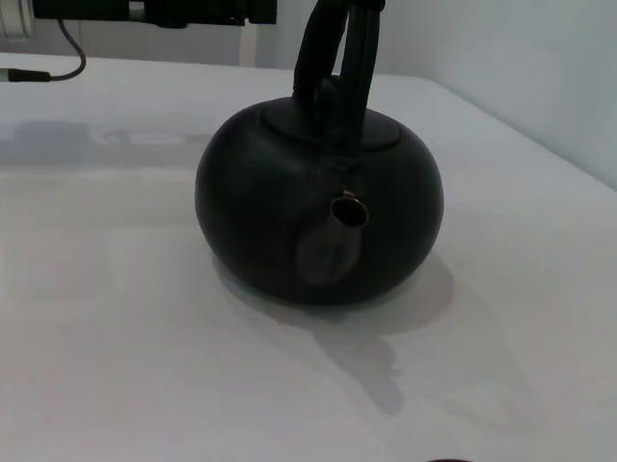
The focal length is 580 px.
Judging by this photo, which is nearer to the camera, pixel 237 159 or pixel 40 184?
pixel 237 159

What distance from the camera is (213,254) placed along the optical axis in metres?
0.343

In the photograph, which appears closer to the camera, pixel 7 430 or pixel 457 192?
pixel 7 430

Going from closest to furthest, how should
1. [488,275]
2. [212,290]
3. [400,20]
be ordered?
[212,290]
[488,275]
[400,20]

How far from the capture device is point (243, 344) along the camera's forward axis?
27.9 cm

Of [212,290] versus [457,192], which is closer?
[212,290]

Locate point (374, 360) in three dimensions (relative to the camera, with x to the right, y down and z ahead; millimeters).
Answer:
(29, 62, 281)

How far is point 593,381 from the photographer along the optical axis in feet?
0.946

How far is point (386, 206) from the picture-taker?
273 millimetres

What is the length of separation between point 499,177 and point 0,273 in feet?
1.276

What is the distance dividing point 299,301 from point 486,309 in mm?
110

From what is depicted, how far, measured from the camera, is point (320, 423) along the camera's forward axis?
24.3 centimetres

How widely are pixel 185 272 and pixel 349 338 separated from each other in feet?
0.326

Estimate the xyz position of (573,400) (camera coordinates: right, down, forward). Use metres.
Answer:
(0.120, 0.079, 0.275)

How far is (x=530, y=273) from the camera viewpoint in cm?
37.1

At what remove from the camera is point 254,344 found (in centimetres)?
28.0

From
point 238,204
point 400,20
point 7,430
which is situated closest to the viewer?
point 7,430

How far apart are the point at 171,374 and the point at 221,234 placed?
0.236 feet

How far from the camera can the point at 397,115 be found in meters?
0.627

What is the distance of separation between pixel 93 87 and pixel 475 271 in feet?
1.373

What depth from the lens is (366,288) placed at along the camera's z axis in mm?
293

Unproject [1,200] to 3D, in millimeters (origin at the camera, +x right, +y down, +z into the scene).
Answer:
(-195, -20, 367)

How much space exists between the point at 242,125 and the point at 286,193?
0.171 ft
